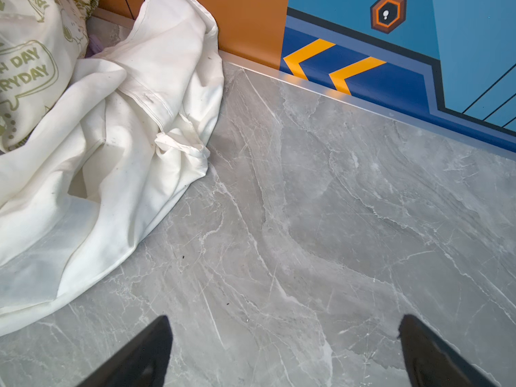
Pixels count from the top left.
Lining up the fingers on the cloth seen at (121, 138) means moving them 167 mm left and 30 mm up.
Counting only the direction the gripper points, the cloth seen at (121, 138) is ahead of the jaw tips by 177 mm.
